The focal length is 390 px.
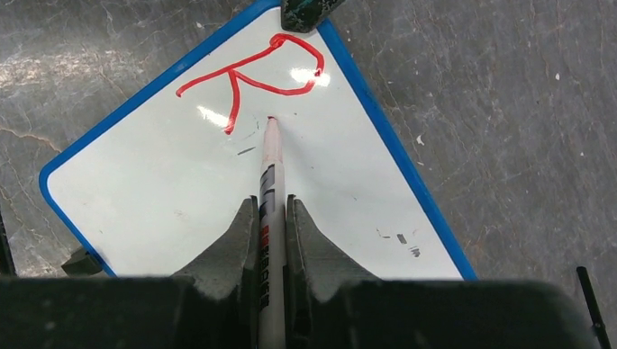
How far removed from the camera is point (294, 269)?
0.309 feet

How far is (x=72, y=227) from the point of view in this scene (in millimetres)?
250

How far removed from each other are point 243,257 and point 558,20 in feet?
1.65

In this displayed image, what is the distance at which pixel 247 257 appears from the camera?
90 mm

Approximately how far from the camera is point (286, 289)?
10.6cm

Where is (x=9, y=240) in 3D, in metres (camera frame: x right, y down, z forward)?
(-0.206, 0.046, 0.253)

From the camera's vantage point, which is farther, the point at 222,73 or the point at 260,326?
the point at 222,73

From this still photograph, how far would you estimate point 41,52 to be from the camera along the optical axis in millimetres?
254

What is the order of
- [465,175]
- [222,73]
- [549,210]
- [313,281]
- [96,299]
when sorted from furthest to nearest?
1. [549,210]
2. [465,175]
3. [222,73]
4. [313,281]
5. [96,299]

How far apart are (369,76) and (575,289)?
0.37m

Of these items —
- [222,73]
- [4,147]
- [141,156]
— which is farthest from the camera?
[4,147]

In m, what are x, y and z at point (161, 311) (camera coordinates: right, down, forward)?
(-0.014, 0.013, 0.036)

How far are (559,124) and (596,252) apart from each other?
16.7 cm

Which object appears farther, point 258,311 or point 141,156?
point 141,156

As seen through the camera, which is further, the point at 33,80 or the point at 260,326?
the point at 33,80

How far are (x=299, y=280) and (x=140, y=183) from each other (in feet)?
0.55

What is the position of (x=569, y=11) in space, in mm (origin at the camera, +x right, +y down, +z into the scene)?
(296, -186, 457)

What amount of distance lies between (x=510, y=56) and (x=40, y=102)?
442 mm

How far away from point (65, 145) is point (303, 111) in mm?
190

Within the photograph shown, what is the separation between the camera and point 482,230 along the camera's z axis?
422 mm

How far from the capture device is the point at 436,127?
1.282 ft

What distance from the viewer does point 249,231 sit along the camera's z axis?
10.7 centimetres

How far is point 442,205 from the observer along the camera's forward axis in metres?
0.40
